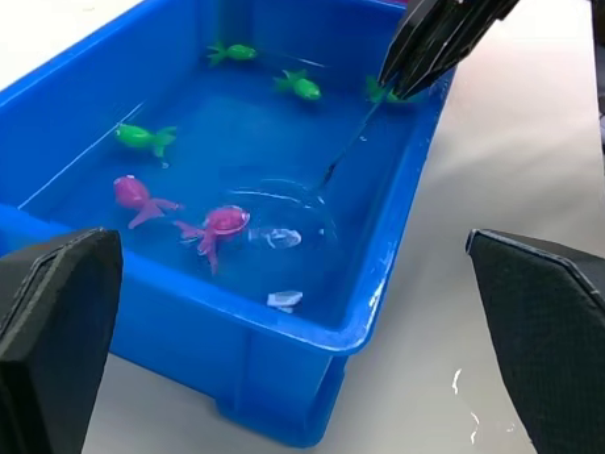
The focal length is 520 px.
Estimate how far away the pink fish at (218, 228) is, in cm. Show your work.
True span ≈ 3.0 cm
Endpoints: (199, 244), (241, 209)
Apparent span = √((241 - 199)² + (244 - 209)²) = 55 px
Distance = focal length · true span / apparent span = 520 · 3.0 / 55 = 28.4 cm
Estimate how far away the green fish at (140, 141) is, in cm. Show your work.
True span ≈ 3.2 cm
Endpoints: (118, 140), (171, 143)
Apparent span = √((171 - 118)² + (143 - 140)²) = 53 px
Distance = focal length · true span / apparent span = 520 · 3.2 / 53 = 31.4 cm
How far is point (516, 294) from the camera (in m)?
0.083
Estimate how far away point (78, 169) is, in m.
0.284
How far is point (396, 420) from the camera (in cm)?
23.0
